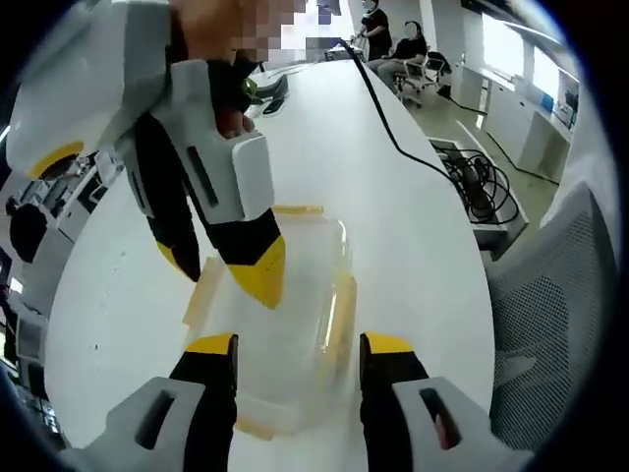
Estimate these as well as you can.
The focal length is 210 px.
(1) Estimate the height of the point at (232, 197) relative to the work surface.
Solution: ~16.0cm
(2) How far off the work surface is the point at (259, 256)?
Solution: ~13.0cm
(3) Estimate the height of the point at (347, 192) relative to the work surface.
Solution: ~0.0cm
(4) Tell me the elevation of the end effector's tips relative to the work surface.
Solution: ~7.6cm
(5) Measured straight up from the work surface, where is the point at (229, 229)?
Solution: ~14.5cm
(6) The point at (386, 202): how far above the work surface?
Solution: ~0.0cm
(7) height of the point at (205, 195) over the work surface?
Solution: ~16.1cm
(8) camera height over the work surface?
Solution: ~20.4cm
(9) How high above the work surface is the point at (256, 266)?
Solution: ~12.7cm
